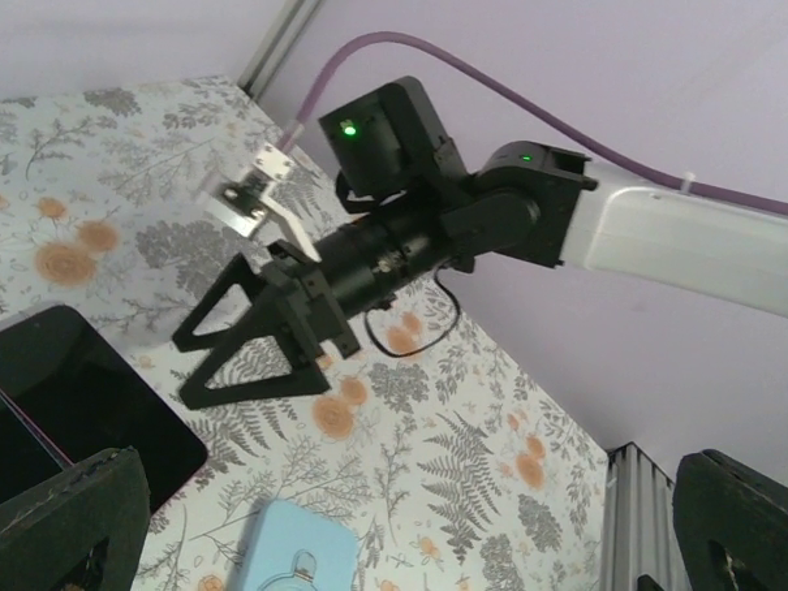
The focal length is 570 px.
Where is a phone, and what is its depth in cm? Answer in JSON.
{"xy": [70, 383], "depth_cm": 35.0}
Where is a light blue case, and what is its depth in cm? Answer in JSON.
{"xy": [300, 552], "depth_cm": 37.4}
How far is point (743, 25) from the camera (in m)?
0.571
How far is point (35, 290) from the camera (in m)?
0.383
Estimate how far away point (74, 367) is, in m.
0.358
